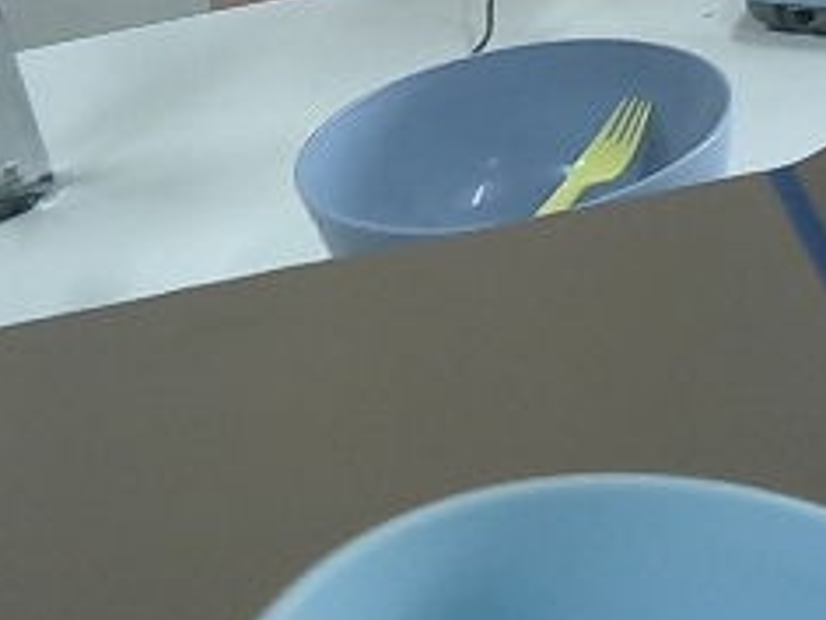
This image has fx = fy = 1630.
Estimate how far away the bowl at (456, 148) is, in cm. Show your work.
Actual size ≈ 19.6 cm
Opposite edges: (294, 179), (729, 88)
Apparent size = √((729 - 294)² + (179 - 88)²) = 444 px
Distance from the camera = focal length · actual size / apparent size = 1630 · 19.6 / 444 = 72.0 cm
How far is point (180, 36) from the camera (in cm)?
123.4
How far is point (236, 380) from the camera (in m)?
0.554
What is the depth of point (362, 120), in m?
0.767
